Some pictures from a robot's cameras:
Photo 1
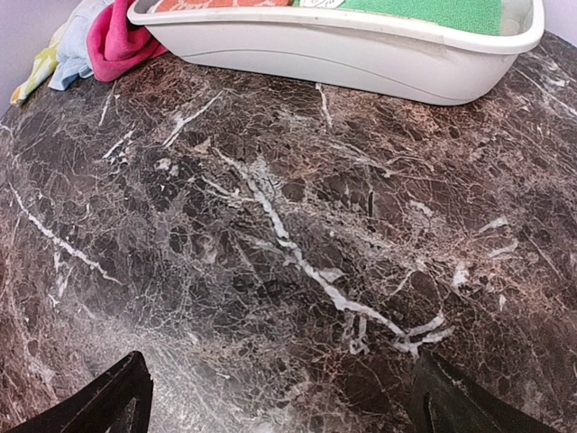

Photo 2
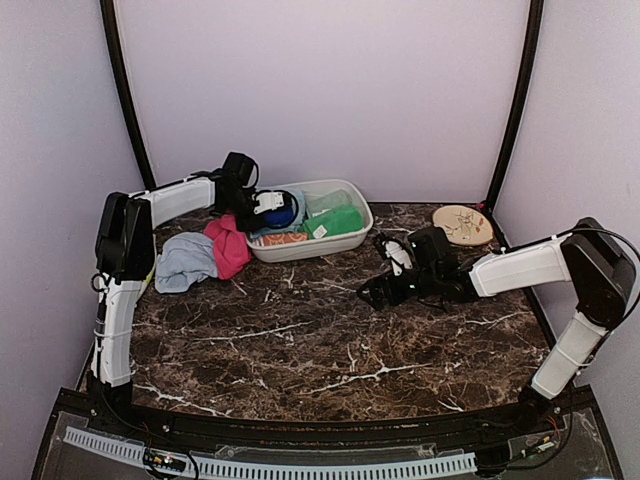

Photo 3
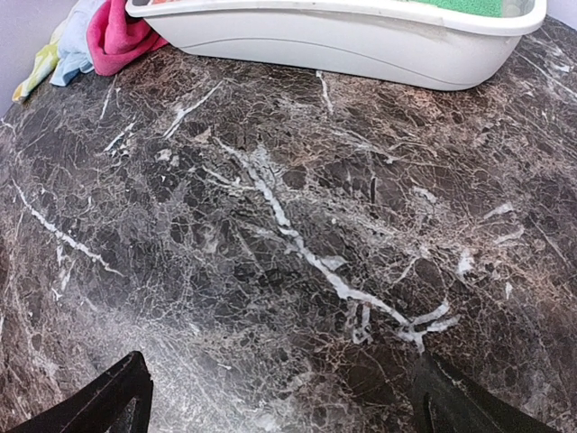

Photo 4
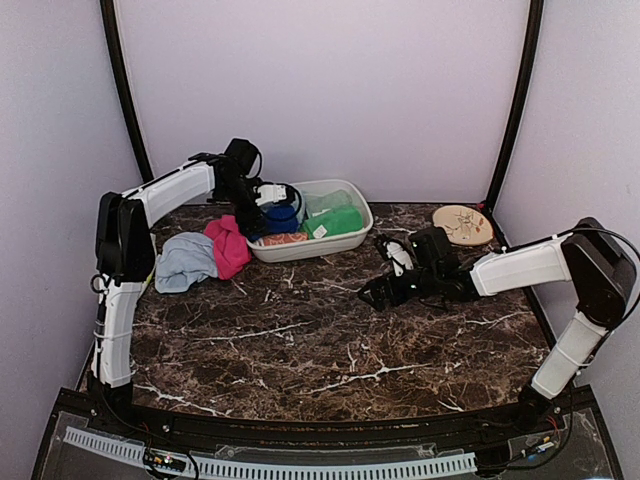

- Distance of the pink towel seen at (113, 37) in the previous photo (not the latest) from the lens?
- Close to 25.5 cm.
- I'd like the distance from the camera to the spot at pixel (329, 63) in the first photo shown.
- Around 19.2 cm.
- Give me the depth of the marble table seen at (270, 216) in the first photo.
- It's 19.3 cm away.
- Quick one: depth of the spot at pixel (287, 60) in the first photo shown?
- Its depth is about 20.9 cm.
